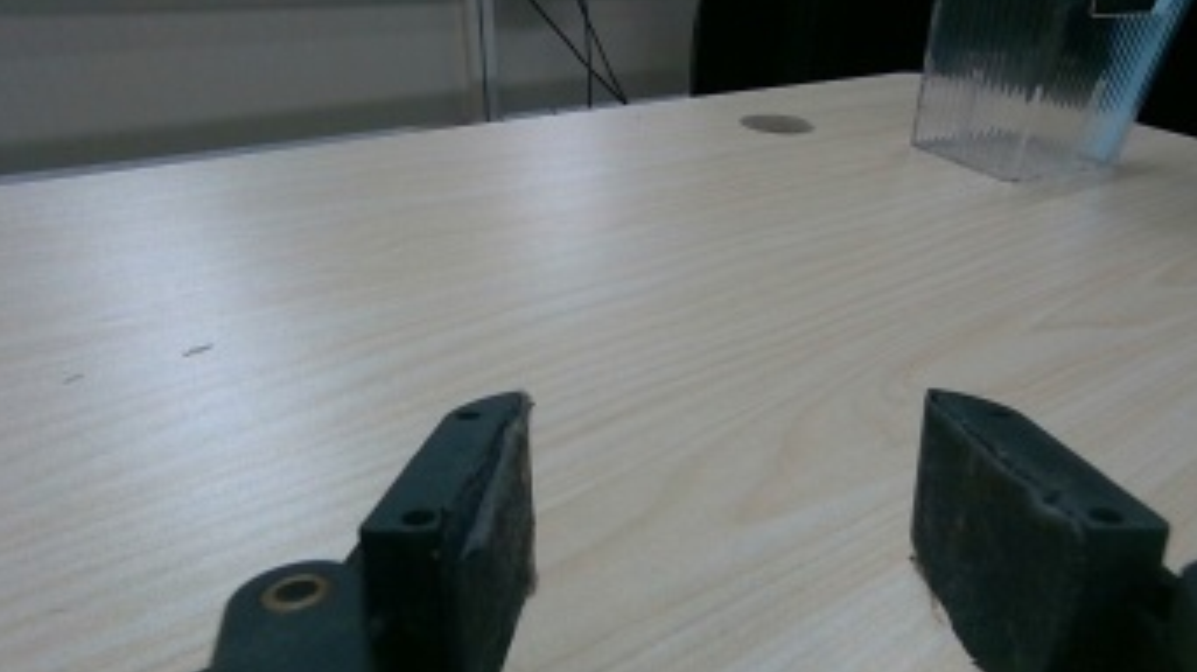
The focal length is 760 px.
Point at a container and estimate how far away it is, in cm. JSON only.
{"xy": [1016, 78], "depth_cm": 39.3}
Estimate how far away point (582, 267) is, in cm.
30.2
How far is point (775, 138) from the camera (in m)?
0.463
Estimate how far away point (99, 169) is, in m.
1.170
